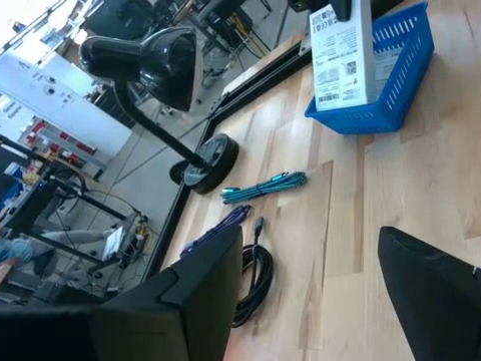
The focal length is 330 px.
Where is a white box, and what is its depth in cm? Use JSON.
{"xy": [340, 50], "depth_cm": 34.8}
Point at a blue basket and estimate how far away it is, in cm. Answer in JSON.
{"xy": [388, 98], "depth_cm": 32.8}
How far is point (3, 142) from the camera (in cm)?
254.8
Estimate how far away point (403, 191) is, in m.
0.310
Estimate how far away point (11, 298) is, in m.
2.426
